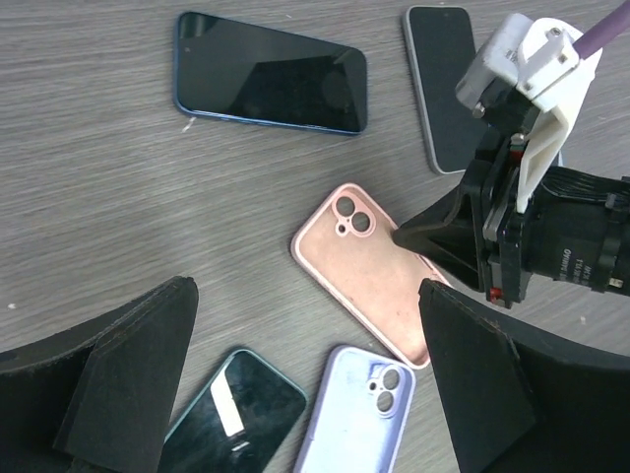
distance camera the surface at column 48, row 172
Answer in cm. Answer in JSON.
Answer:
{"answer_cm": 23.2}
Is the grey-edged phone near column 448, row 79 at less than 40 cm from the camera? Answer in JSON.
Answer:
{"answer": true}
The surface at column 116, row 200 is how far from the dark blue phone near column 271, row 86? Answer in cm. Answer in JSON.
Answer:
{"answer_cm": 13.3}
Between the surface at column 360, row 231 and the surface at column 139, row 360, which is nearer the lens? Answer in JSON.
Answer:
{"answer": "surface at column 139, row 360"}
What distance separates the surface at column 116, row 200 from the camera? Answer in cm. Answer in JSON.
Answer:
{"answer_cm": 24.5}
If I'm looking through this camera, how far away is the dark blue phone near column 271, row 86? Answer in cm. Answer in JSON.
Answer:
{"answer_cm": 28.0}
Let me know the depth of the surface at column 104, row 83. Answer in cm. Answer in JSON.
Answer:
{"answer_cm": 24.6}
